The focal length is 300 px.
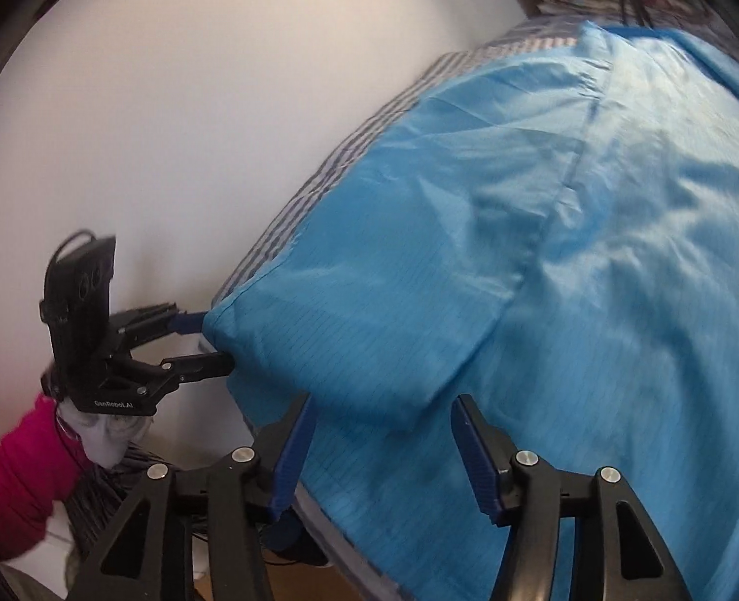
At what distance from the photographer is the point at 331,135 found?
416mm

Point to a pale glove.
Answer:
(106,434)

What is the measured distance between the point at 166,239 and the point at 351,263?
11.50 inches

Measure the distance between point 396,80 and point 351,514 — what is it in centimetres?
59.3

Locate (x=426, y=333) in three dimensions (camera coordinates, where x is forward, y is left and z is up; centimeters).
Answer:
(13.8, -2.6, -1.5)

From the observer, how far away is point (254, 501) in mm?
59

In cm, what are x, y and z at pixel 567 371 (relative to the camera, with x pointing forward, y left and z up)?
(9.5, -7.4, -2.6)

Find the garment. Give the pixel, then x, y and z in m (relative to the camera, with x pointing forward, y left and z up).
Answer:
(525, 271), at (0.127, -0.072, 0.014)

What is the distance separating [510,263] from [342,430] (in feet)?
0.380

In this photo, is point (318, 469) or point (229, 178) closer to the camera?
point (318, 469)

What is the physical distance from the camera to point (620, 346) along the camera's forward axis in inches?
3.36

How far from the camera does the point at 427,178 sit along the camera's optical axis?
7.67 inches

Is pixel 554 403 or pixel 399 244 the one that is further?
pixel 399 244

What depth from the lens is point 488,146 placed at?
0.596ft

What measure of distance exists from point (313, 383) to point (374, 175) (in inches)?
6.09

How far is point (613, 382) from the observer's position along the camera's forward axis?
0.081 m

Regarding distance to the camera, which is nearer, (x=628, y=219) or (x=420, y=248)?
(x=628, y=219)

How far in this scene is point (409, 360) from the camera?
133mm

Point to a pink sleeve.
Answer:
(22,488)

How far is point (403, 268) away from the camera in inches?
6.58
